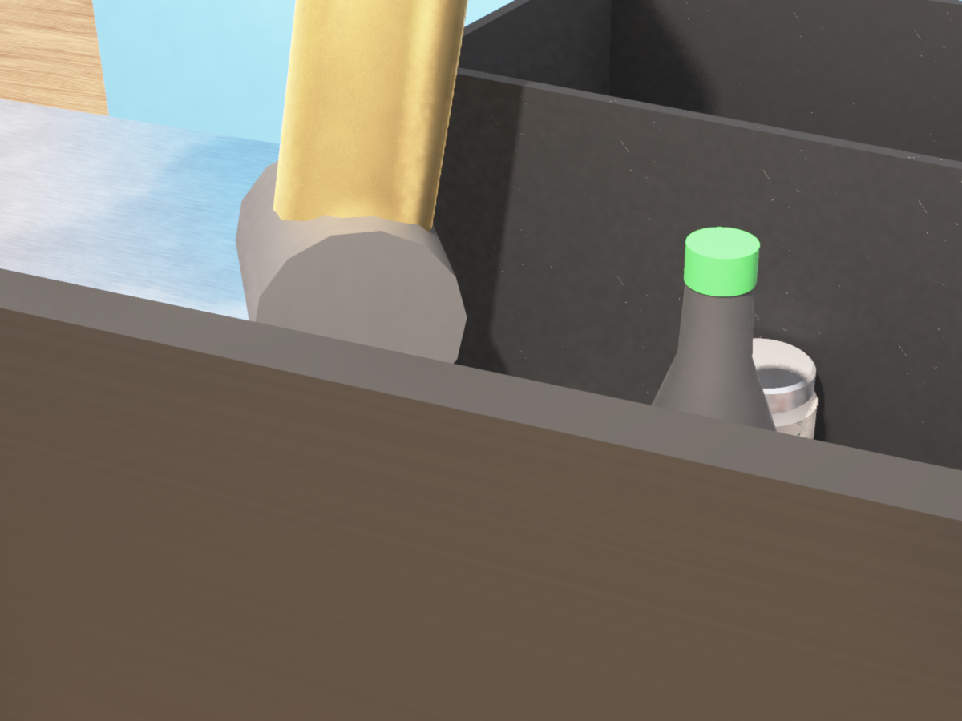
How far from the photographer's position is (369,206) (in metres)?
0.733

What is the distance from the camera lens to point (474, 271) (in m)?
0.901

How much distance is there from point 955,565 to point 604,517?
0.083 m

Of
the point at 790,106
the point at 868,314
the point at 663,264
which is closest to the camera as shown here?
the point at 868,314

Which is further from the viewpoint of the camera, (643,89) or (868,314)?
(643,89)

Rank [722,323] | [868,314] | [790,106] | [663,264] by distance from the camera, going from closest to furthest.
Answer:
[722,323], [868,314], [663,264], [790,106]

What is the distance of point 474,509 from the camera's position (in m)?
0.395

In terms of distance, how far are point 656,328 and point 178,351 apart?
0.475 meters

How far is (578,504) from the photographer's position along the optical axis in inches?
14.97

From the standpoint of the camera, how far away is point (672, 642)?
389mm

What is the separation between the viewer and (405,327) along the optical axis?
75.0cm

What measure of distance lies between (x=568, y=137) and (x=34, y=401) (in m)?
0.440

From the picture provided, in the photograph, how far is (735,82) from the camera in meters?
1.039

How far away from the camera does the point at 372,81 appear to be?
2.309ft

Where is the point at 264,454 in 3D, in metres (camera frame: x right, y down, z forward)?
(-0.059, 0.026, 0.417)

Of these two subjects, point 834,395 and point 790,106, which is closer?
point 834,395

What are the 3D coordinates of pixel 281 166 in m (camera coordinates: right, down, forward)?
(-0.098, -0.095, 0.753)

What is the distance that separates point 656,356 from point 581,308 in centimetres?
5.1

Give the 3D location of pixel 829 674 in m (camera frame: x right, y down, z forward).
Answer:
(0.085, 0.076, 0.373)

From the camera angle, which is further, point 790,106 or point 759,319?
point 790,106

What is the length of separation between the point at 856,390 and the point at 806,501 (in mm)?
467

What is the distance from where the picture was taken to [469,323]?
92.1 centimetres

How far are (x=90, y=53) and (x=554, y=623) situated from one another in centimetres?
342.2
